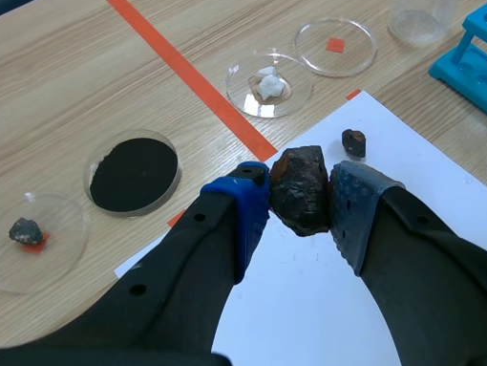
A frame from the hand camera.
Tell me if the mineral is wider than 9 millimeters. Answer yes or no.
Yes.
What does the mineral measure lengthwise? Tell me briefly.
Looks like 34 millimeters.
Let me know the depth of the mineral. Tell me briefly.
About 139 millimeters.
